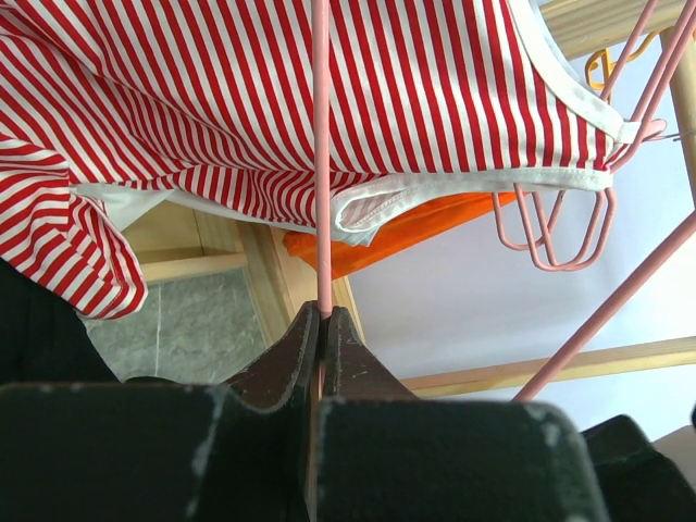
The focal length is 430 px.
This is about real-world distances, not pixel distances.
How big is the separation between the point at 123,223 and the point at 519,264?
60.9 centimetres

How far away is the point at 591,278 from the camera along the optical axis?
69.2 cm

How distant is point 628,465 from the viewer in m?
0.19

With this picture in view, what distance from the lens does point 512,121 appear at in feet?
0.76

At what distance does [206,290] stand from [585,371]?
1.610 feet

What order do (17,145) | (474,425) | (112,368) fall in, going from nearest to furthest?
1. (474,425)
2. (17,145)
3. (112,368)

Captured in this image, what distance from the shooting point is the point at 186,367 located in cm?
44.2

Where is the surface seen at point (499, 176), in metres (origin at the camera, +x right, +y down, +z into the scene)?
(0.093, -0.053, 0.258)

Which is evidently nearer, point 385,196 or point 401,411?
point 401,411

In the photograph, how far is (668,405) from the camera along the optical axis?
671mm

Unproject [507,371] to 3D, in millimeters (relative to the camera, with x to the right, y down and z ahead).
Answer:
(231, 154, 608)

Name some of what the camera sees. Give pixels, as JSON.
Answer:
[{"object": "thin pink wire hanger", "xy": [322, 163]}]

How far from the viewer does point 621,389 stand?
2.262ft

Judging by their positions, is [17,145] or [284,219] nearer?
[17,145]

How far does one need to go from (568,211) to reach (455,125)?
54.2cm

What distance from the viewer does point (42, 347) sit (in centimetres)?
26.3

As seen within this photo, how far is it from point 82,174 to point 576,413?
0.78 meters

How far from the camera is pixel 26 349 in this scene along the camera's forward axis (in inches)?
10.14
